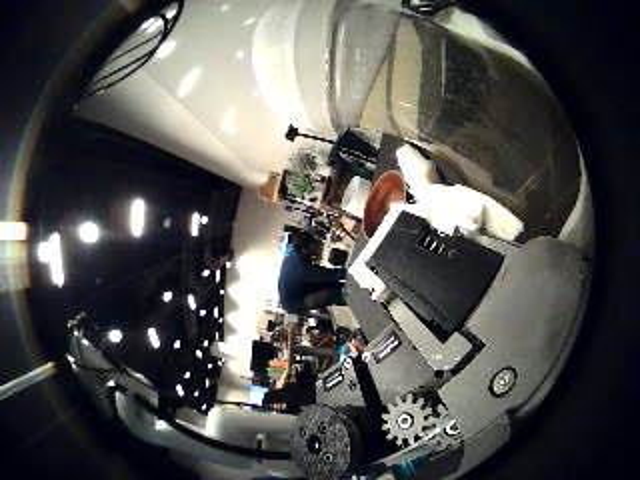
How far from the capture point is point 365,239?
610 millimetres

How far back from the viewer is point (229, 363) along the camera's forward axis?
4.844 metres

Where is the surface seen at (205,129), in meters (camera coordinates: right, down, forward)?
(-1.176, -1.114, 1.144)

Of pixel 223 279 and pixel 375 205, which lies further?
pixel 223 279

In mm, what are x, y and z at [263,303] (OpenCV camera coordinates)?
(-2300, 2743, 5871)

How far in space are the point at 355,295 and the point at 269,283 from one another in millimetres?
6073

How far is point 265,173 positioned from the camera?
2687 millimetres

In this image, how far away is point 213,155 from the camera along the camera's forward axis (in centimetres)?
203.5

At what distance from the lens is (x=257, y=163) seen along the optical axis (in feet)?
6.953

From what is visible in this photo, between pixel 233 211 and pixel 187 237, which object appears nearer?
pixel 187 237

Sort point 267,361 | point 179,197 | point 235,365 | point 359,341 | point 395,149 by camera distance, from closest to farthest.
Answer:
point 395,149 < point 359,341 < point 267,361 < point 179,197 < point 235,365

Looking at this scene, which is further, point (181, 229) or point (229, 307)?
point (229, 307)

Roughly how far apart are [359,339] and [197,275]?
4927 millimetres

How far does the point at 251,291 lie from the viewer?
19.132ft

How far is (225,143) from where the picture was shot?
4.885 ft

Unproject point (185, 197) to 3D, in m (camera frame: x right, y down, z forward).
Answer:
(-3.326, -0.986, 3.005)

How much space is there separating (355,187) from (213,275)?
226.82 inches

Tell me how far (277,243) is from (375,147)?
18.095 ft

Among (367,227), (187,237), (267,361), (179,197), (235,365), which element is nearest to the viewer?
(367,227)

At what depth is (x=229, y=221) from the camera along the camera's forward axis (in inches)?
216.00

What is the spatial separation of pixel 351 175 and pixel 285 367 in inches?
89.91

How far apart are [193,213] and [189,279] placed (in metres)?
1.810

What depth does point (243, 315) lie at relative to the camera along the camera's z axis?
18.454 ft
